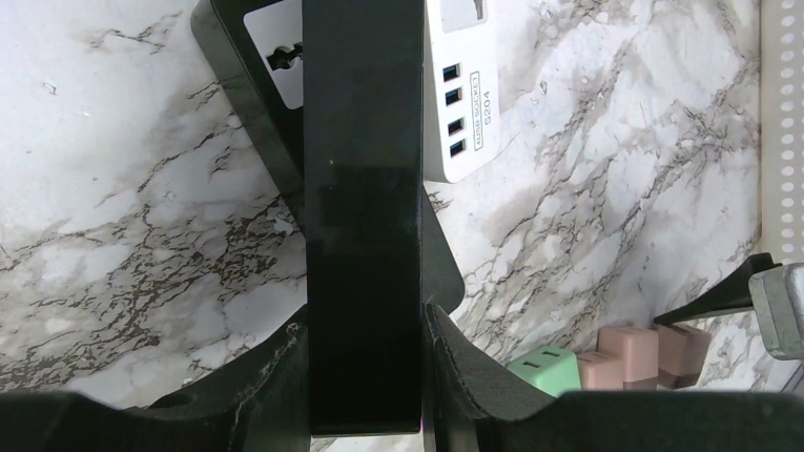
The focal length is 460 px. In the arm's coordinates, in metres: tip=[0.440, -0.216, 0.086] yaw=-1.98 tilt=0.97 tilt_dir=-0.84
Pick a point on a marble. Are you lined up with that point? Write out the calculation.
Marble: pixel (125, 265)
Where the gripper would land if it went straight down: (372, 315)
Gap right in the image ≈ -0.069 m
Gap up in the image ≈ 0.015 m
Image right, in the arm's axes = (cos(yaw), sin(yaw)) = (cos(-1.98), sin(-1.98)) = (-0.398, -0.917)
Image up, in the arm's axes = (-sin(yaw), cos(yaw)) = (0.917, -0.398)
Move = gap right × image right + gap up × image up = -0.069 × (-0.398, -0.917) + 0.015 × (0.917, -0.398) = (0.041, 0.057) m
Target = tip + move = (0.440, -0.216) + (0.041, 0.057) = (0.481, -0.159) m
Length of the move = √(0.041² + 0.057²) = 0.070 m
Lined up (within 0.02 m)? 0.070 ≥ 0.02, so no
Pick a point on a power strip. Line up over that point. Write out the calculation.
Power strip: pixel (462, 128)
Where the gripper would land if it went straight down: (372, 315)
Gap right in the image ≈ 0.058 m
Gap up in the image ≈ 0.074 m
Image right, in the arm's axes = (cos(yaw), sin(yaw)) = (cos(-1.98), sin(-1.98)) = (-0.398, -0.917)
Image up, in the arm's axes = (-sin(yaw), cos(yaw)) = (0.917, -0.398)
Move = gap right × image right + gap up × image up = 0.058 × (-0.398, -0.917) + 0.074 × (0.917, -0.398) = (0.045, -0.083) m
Target = tip + move = (0.440, -0.216) + (0.045, -0.083) = (0.485, -0.299) m
Length of the move = √(0.045² + (-0.083)²) = 0.094 m
Lined up already (within 0.02 m)? 0.094 ≥ 0.02, so no
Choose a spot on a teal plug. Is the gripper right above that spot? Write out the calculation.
Teal plug: pixel (545, 367)
Where the gripper would land if it went straight down: (372, 315)
Gap right in the image ≈ 0.145 m
Gap up in the image ≈ -0.048 m
Image right, in the arm's axes = (cos(yaw), sin(yaw)) = (cos(-1.98), sin(-1.98)) = (-0.398, -0.917)
Image up, in the arm's axes = (-sin(yaw), cos(yaw)) = (0.917, -0.398)
Move = gap right × image right + gap up × image up = 0.145 × (-0.398, -0.917) + (-0.048) × (0.917, -0.398) = (-0.102, -0.114) m
Target = tip + move = (0.440, -0.216) + (-0.102, -0.114) = (0.338, -0.330) m
Length of the move = √((-0.102)² + (-0.114)²) = 0.153 m
Lined up (within 0.02 m)? 0.153 ≥ 0.02, so no
